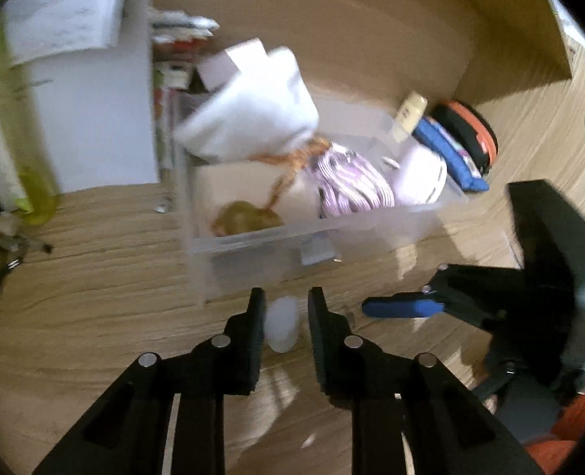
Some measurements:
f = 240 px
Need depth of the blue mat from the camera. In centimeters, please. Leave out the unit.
Not in the image
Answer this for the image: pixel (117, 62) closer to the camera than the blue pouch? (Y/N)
Y
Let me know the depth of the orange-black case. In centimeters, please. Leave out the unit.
31.9
